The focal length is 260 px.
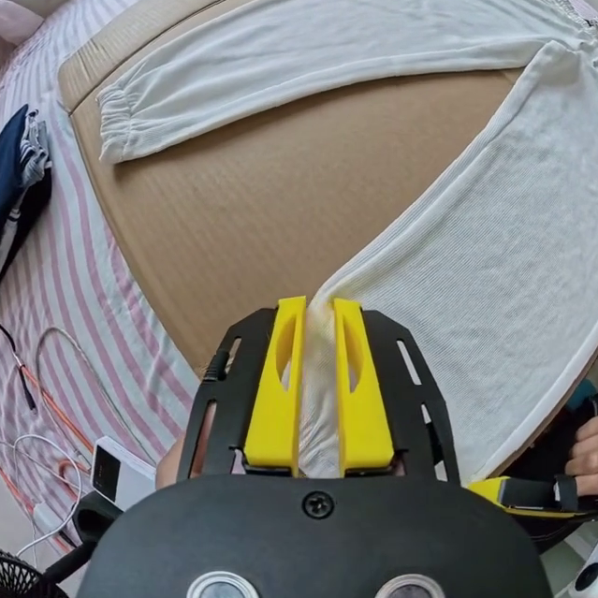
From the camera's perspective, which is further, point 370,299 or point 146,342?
point 146,342

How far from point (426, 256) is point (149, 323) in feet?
1.109

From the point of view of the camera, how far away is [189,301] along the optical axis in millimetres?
287

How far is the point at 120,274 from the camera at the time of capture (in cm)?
31.5

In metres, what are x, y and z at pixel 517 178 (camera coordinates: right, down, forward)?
(0.282, -0.158, 0.248)

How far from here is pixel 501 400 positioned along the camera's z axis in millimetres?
242

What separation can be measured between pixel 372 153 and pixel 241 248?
188 millimetres

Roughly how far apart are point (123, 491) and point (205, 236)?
386mm

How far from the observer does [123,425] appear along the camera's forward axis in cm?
30.8

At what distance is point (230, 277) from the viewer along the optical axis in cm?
28.3

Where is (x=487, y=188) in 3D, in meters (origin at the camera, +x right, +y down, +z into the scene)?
(0.224, -0.134, 0.251)

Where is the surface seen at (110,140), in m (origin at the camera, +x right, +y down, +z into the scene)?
(-0.269, -0.224, 0.280)

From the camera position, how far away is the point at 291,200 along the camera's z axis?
0.921 feet

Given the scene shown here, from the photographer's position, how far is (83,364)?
31.5cm

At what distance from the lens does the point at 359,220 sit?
272mm

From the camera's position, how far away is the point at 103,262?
31.8cm

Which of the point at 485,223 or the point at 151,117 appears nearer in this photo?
the point at 485,223

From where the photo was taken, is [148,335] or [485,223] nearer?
[485,223]

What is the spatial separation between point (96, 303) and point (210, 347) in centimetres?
20.2

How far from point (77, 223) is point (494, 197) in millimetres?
600

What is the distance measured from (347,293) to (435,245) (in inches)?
4.31
